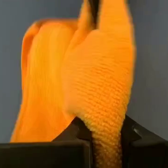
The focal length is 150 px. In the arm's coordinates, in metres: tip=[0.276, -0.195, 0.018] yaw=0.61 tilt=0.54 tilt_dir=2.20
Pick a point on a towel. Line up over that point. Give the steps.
Towel: pixel (107, 122)
Spot straight below the gripper: (97, 112)
Offset right in the picture ~ 0.001 m
Offset up in the picture ~ -0.006 m
Picture right, in the arm's axes = (cos(yaw), sin(yaw)) = (cos(0.61), sin(0.61)) = (0.820, 0.573)
Picture up, in the arm's axes = (-sin(yaw), cos(yaw)) = (-0.573, 0.820)
Move = offset right * picture right + offset up * picture up = 0.001 * (0.820, 0.573) + (-0.006) * (-0.573, 0.820) = (0.004, -0.004) m
Target = tip + move = (0.276, -0.195) + (0.004, -0.004) = (0.280, -0.199) m
Length of the move = sqrt(0.004**2 + (-0.004)**2) = 0.006 m
Lined up before moving (within 0.02 m)? 0.006 < 0.02, so yes
